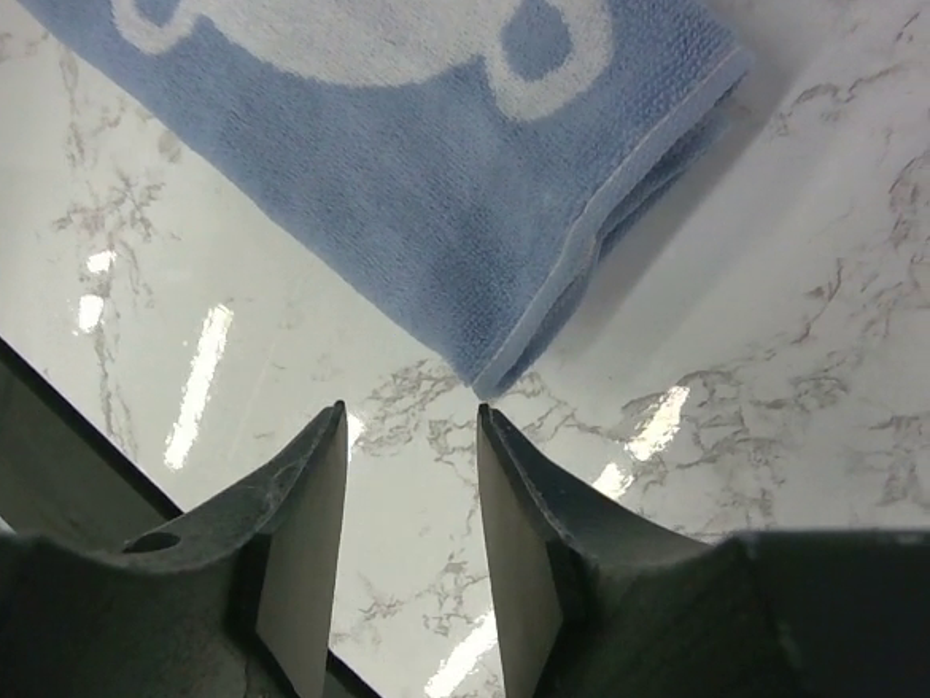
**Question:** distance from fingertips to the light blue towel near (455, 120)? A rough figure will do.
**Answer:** 9 centimeters.

